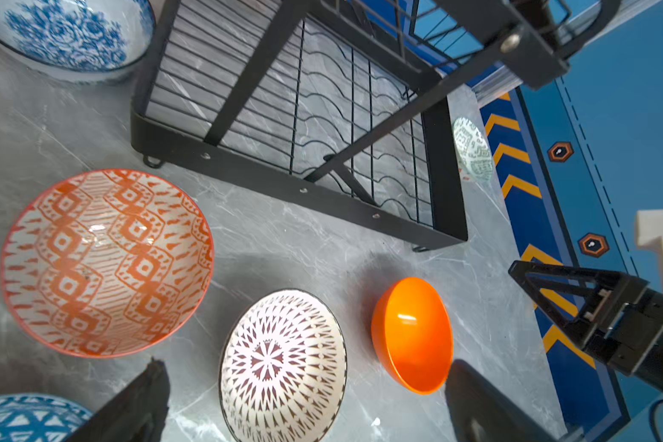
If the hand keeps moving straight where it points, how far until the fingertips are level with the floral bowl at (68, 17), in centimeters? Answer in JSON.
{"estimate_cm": 24.2}
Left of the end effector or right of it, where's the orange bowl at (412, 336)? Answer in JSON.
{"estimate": "right"}
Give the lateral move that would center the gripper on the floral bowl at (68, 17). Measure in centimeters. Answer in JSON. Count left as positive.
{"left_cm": 21.1}
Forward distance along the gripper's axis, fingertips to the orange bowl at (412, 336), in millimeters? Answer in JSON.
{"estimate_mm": 198}
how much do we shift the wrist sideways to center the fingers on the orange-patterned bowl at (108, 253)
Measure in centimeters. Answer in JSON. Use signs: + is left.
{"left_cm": 15.9}
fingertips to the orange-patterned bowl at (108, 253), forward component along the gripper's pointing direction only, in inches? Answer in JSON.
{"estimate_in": 5.2}
